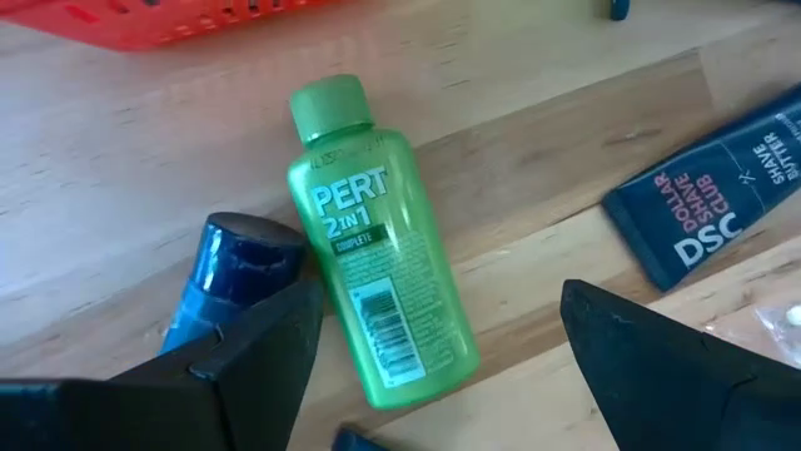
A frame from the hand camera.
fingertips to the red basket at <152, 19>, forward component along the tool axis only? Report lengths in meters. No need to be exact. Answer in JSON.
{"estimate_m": 0.02}
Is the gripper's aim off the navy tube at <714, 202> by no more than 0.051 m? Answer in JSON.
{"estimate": false}
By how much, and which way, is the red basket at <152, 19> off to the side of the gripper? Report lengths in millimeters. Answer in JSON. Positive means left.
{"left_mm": 75}
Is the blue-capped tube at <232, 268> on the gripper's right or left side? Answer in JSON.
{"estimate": "left"}
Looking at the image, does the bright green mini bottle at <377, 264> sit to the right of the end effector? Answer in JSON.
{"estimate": false}
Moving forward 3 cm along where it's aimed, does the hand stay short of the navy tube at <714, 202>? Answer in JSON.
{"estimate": true}
